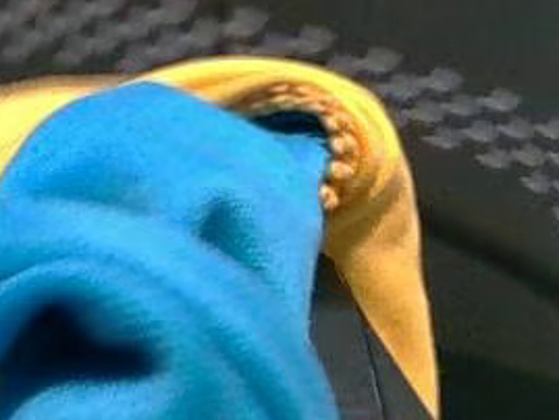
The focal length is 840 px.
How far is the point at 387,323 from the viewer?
0.10 m

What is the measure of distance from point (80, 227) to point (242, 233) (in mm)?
16

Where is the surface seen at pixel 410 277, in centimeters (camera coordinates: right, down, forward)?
(1.5, 0.8, 10.4)

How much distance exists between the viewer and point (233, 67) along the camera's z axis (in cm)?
10.2

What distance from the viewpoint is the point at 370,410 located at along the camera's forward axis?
0.08m

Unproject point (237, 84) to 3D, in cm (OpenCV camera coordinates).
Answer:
(-0.5, -1.5, 10.0)

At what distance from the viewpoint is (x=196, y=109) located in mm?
82

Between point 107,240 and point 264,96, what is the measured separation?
0.04 meters

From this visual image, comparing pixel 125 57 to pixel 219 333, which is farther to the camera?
pixel 125 57

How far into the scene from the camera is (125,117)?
0.254 feet

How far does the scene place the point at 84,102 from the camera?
0.08 meters

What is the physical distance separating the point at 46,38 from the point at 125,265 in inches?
9.98

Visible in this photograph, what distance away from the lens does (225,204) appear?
0.242 feet

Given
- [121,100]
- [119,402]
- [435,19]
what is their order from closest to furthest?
[119,402]
[121,100]
[435,19]

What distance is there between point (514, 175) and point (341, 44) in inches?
2.93

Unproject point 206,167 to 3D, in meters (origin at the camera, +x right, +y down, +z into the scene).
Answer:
(-0.007, -0.004, 0.075)

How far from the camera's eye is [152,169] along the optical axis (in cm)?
7.3

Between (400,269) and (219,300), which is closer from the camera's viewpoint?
(219,300)

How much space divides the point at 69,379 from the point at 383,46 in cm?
24.3

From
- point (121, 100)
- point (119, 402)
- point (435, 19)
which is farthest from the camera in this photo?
point (435, 19)

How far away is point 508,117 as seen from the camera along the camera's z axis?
296 millimetres

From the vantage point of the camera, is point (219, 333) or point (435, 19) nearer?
point (219, 333)

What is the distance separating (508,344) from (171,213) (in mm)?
268
